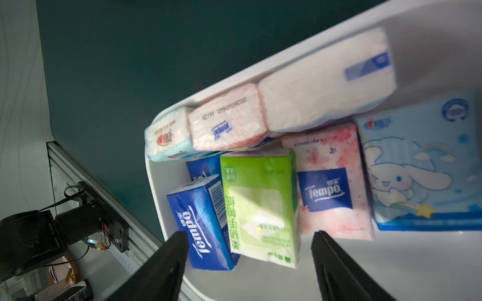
how far is the green packet located at [258, 206] off the gripper centerline, left or right? (Unit: millimetres)

6mm right

How far should I advance the hand so its fingertips are level with the green packet located at [258, 206]? (Unit: millimetres)

27mm

